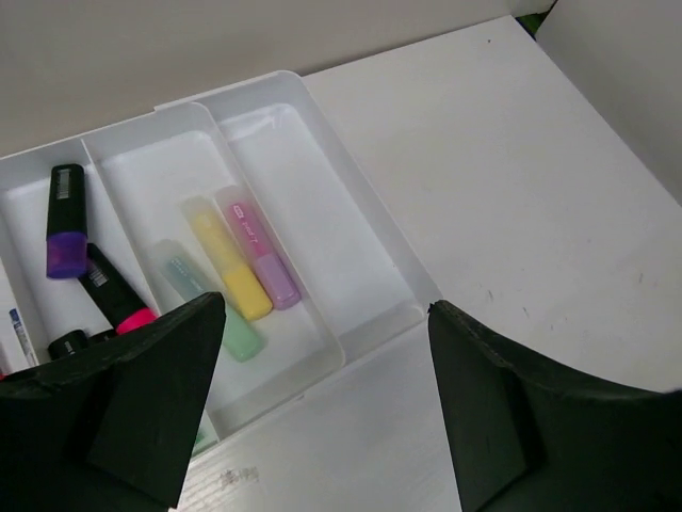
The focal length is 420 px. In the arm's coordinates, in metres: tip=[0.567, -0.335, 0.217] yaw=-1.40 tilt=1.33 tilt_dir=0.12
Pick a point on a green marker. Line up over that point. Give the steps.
Green marker: at (242, 341)
Going straight down, the gripper lands at: (283, 388)
Error right in the image ≈ -0.033 m
Error up in the image ≈ 0.030 m
Image right, in the arm's axes = (cos(yaw), sin(yaw)) = (cos(-1.40), sin(-1.40)) = (0.170, -0.985)
Image up, in the arm's axes = (-sin(yaw), cos(yaw)) = (0.985, 0.170)
Move = error right * image right + error up * image up = -0.033 * (0.170, -0.985) + 0.030 * (0.985, 0.170) = (0.024, 0.038) m
Goal = tip + move = (0.567, -0.335) + (0.024, 0.038) = (0.591, -0.297) m
Length of the move = sqrt(0.024^2 + 0.038^2) = 0.045 m
Lined up to begin with (within 0.02 m)? 0.045 >= 0.02, so no
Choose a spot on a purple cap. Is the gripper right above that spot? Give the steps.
Purple cap: at (67, 248)
Going straight down, the gripper lands at: (283, 388)
Error right in the image ≈ -0.165 m
Error up in the image ≈ 0.088 m
Image right, in the arm's axes = (cos(yaw), sin(yaw)) = (cos(-1.40), sin(-1.40)) = (0.170, -0.985)
Image up, in the arm's axes = (-sin(yaw), cos(yaw)) = (0.985, 0.170)
Move = error right * image right + error up * image up = -0.165 * (0.170, -0.985) + 0.088 * (0.985, 0.170) = (0.059, 0.177) m
Goal = tip + move = (0.567, -0.335) + (0.059, 0.177) = (0.626, -0.158) m
Length of the move = sqrt(0.059^2 + 0.177^2) = 0.187 m
Lined up (within 0.02 m)? 0.187 >= 0.02, so no
